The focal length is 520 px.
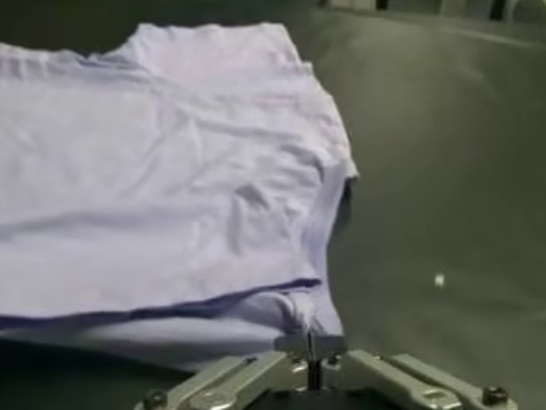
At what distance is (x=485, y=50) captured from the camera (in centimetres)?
52.6

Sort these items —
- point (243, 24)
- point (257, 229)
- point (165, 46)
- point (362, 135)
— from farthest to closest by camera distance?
point (243, 24) → point (165, 46) → point (362, 135) → point (257, 229)

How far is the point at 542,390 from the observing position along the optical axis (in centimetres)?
23.6

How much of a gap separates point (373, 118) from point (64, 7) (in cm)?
37.8

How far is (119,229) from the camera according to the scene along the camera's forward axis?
28.4 cm

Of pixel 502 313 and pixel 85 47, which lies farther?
pixel 85 47

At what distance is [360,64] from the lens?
492mm

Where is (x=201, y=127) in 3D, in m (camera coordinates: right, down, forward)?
(-0.051, -0.055, 0.372)

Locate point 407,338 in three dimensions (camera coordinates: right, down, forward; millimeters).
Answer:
(68, 68, 257)

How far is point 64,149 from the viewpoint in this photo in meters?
0.33

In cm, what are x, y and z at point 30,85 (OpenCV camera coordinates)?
(-18.6, -9.2, 40.0)

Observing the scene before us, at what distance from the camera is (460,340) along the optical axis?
25.7cm

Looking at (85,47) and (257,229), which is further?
(85,47)

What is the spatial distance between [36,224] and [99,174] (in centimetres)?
5.1

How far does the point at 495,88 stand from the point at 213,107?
0.26 m

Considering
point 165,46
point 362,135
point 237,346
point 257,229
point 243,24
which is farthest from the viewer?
point 243,24

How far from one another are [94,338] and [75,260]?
0.05 metres

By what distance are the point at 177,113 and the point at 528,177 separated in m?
0.26

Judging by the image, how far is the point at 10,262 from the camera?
26.2 cm

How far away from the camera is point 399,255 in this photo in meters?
0.30

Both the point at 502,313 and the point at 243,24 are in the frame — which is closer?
the point at 502,313

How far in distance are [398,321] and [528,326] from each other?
0.226 ft

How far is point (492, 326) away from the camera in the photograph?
0.27m
